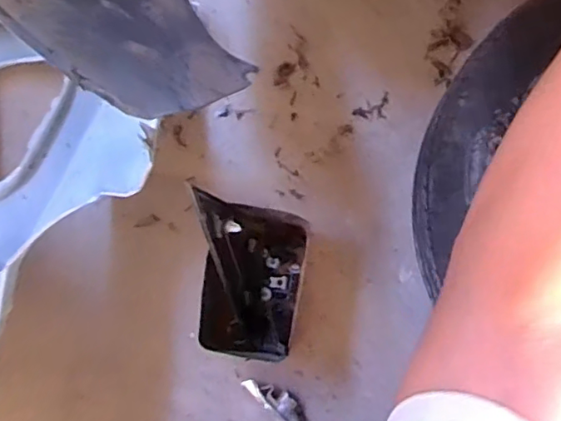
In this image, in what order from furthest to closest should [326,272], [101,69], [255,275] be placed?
[326,272] → [255,275] → [101,69]

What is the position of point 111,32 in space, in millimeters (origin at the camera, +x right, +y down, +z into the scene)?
(-143, -151, 478)

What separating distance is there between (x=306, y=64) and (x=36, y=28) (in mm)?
420

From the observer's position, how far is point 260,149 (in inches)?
30.94

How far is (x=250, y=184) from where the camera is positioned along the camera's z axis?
785 mm

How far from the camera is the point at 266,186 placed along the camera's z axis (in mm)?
783

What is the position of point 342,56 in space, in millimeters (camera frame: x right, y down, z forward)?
(93, -231, 845)

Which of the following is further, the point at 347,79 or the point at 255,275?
the point at 347,79

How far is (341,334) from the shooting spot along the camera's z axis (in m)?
0.746

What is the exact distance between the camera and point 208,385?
716mm

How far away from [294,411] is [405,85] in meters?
0.459

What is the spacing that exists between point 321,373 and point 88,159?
0.400 meters

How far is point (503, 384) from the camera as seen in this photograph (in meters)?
0.227

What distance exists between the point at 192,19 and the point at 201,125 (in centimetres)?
27.6

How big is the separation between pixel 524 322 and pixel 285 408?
505 mm

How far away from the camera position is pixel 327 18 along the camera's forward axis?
0.832m

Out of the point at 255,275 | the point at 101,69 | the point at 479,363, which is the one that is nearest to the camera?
the point at 479,363

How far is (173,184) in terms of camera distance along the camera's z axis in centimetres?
76.9

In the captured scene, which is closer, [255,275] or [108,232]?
[255,275]

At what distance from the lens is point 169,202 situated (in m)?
0.760

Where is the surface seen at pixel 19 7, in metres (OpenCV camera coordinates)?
(-0.207, -0.161, 0.448)

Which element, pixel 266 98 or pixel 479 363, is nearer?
pixel 479 363

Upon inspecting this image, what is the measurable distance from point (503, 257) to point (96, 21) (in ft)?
1.281
